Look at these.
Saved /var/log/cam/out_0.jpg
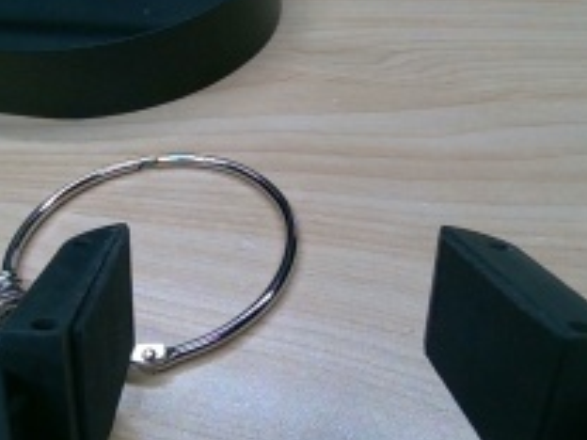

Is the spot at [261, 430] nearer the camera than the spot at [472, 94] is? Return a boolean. True
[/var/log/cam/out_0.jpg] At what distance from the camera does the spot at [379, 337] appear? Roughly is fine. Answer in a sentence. The spot at [379, 337] is at a depth of 16 cm.
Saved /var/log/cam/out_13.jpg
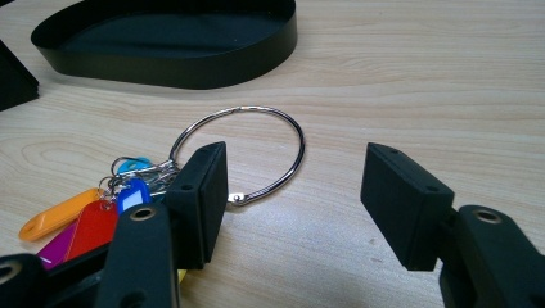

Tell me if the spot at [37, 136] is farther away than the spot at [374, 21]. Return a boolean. False
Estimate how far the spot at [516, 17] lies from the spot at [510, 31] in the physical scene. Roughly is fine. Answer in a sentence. Between the spot at [510, 31] and the spot at [516, 17], the distance is 3 cm.
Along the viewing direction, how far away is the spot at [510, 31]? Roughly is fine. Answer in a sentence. From the lens, the spot at [510, 31] is about 24 cm away.
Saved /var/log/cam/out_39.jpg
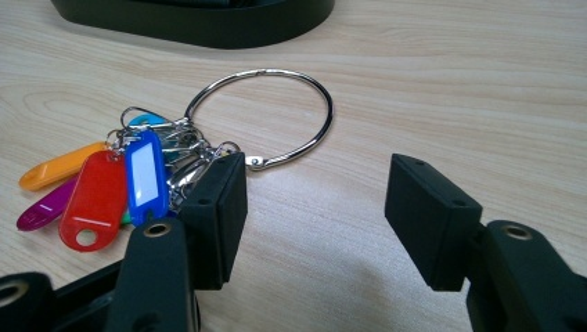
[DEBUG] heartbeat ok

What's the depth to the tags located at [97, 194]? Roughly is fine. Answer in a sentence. The distance from the camera to the tags located at [97, 194] is 13 cm.
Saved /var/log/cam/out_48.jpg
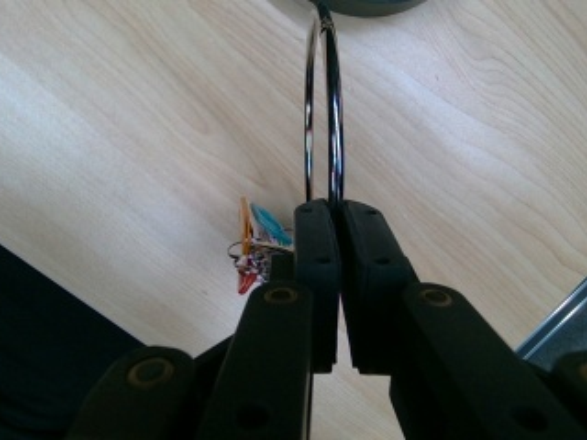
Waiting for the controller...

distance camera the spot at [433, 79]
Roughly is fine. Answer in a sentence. The camera sees the spot at [433, 79] at a depth of 25 cm.
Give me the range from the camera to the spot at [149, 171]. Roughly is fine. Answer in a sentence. The image puts the spot at [149, 171] at a depth of 25 cm.
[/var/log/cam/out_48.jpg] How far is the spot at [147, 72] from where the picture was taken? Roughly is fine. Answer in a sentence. The distance from the camera to the spot at [147, 72] is 23 cm.
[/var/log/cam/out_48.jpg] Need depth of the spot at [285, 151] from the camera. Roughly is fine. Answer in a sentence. Along the camera's viewing axis, the spot at [285, 151] is 25 cm out.
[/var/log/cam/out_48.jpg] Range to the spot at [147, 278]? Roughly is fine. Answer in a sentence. From the lens, the spot at [147, 278] is about 26 cm away.
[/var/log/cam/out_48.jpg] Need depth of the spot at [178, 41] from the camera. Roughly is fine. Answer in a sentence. The distance between the lens and the spot at [178, 41] is 23 cm.
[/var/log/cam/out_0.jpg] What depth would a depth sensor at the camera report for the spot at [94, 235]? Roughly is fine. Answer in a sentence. The spot at [94, 235] has a depth from the camera of 10 cm.
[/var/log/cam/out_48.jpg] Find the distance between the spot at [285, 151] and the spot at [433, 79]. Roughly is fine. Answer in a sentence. The real-world distance between the spot at [285, 151] and the spot at [433, 79] is approximately 11 cm.
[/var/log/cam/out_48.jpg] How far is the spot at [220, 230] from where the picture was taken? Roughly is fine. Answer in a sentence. The distance from the camera to the spot at [220, 230] is 26 cm.
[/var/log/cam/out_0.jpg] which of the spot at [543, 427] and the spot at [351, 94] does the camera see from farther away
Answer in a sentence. Of the spot at [543, 427] and the spot at [351, 94], the camera is farther from the spot at [351, 94].
